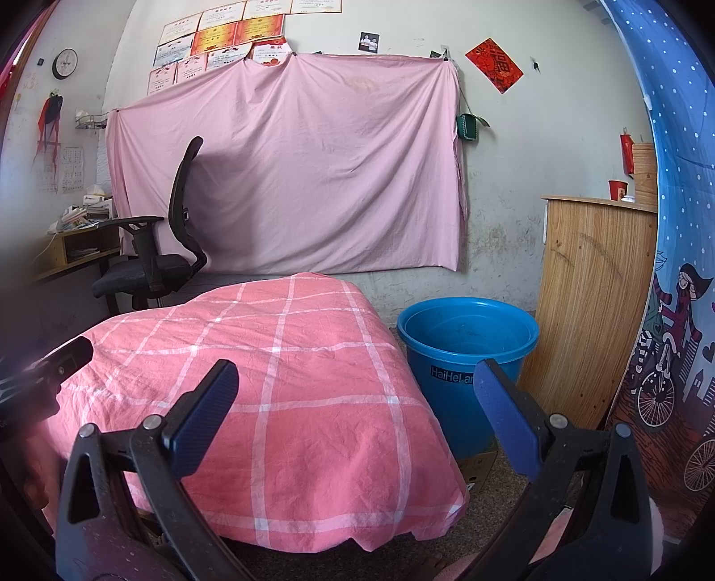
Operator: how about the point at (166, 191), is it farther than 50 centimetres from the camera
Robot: yep
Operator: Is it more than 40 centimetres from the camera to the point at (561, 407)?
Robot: yep
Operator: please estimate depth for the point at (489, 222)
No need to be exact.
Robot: 138 centimetres
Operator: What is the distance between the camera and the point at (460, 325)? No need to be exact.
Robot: 59 centimetres
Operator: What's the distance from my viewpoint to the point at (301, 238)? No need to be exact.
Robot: 126 centimetres
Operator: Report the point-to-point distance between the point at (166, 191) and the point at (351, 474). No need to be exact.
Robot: 149 centimetres
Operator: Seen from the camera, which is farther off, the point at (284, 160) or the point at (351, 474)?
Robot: the point at (284, 160)
